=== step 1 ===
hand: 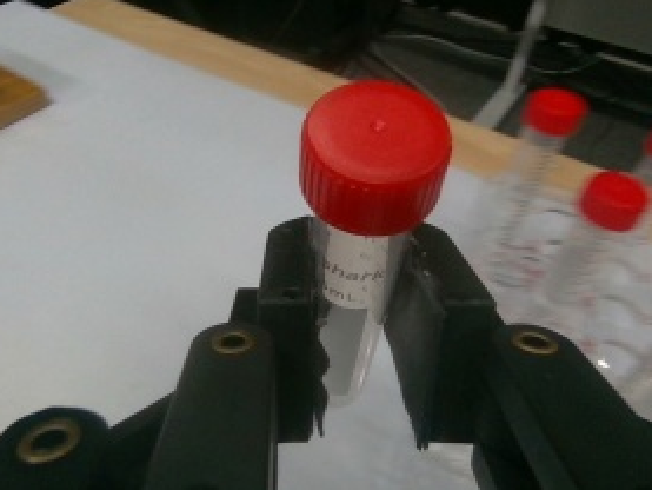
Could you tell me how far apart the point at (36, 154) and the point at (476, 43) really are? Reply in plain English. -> In the real scene, the point at (36, 154) and the point at (476, 43) are separated by 187.4 cm, point to point.
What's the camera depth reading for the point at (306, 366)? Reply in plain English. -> The point at (306, 366) is at a depth of 7.8 cm.
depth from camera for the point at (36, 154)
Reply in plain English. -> The camera is separated from the point at (36, 154) by 36.0 cm.
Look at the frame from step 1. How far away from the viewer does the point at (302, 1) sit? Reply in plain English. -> The point at (302, 1) lies at roughly 148.5 cm from the camera.
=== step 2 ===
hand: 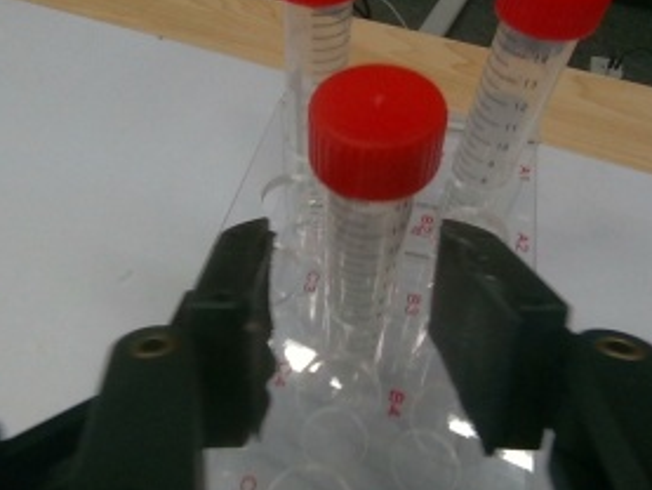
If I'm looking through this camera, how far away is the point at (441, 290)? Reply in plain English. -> From the viewpoint of this photo, the point at (441, 290) is 9.6 cm away.
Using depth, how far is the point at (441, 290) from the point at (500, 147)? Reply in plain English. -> The Euclidean distance from the point at (441, 290) to the point at (500, 147) measures 5.1 cm.
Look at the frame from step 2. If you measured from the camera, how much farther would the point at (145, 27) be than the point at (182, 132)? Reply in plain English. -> The point at (145, 27) is more remote from the camera than the point at (182, 132) by 9.0 cm.
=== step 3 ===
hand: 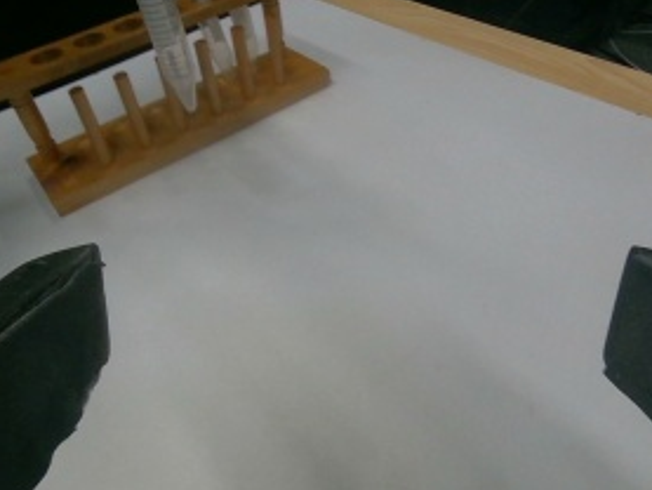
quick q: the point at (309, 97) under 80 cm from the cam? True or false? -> True.
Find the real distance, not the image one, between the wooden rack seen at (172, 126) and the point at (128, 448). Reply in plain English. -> Between the wooden rack seen at (172, 126) and the point at (128, 448), the distance is 24.0 cm.
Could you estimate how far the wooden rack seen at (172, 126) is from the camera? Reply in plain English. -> The wooden rack seen at (172, 126) is at a depth of 38.2 cm.
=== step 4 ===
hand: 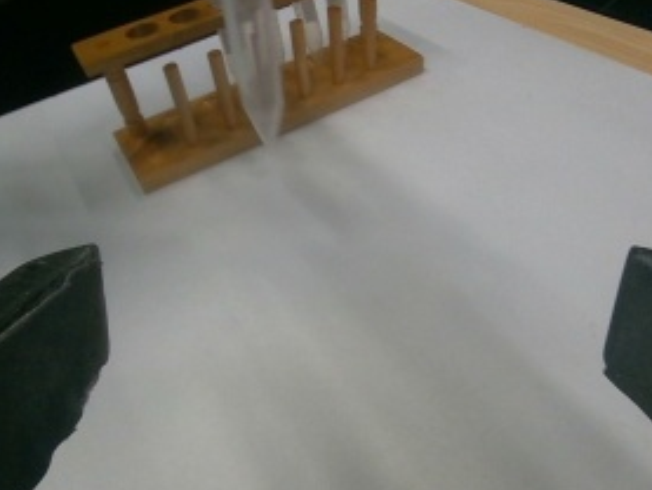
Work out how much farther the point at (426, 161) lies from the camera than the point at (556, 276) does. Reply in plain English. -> How much farther the point at (426, 161) is than the point at (556, 276) from the camera: 7.1 cm.
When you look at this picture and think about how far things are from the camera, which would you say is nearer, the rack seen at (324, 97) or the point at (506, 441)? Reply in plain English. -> Comparing the rack seen at (324, 97) and the point at (506, 441), the smaller distance from the camera belongs to the point at (506, 441).
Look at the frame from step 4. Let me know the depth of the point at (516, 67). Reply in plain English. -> The camera is separated from the point at (516, 67) by 40.8 cm.
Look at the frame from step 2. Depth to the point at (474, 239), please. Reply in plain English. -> Along the camera's viewing axis, the point at (474, 239) is 9.5 cm out.
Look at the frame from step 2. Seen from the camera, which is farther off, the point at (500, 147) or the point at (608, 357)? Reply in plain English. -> From the camera's viewpoint, the farther of the point at (500, 147) and the point at (608, 357) is the point at (500, 147).
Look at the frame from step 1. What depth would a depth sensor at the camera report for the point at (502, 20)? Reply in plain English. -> Along the camera's viewing axis, the point at (502, 20) is 200.1 cm out.
